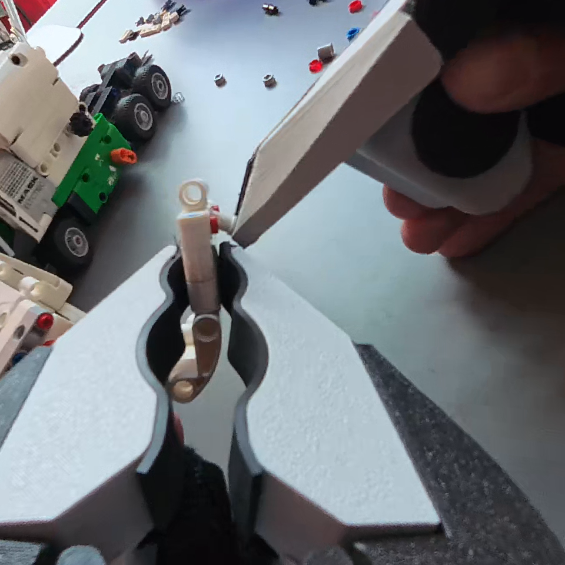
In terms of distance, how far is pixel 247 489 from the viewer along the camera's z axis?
0.245ft

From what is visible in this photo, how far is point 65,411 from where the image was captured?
75 millimetres

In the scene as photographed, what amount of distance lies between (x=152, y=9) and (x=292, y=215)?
1.236 feet

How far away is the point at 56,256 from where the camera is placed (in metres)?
0.251

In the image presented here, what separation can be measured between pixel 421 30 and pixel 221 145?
0.648ft

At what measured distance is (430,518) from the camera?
2.65 inches

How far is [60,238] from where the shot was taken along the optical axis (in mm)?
251

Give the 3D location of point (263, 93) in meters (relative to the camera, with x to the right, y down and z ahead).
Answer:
(-0.015, -0.118, 0.303)

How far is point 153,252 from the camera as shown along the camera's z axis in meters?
0.256

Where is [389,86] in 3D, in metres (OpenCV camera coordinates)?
(0.022, -0.043, 0.111)

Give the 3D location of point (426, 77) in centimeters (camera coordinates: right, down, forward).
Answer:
(2.9, -4.4, 11.0)

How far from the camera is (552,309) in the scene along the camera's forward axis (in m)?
0.163

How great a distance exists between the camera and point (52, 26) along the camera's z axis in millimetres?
594

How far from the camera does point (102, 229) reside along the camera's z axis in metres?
0.288
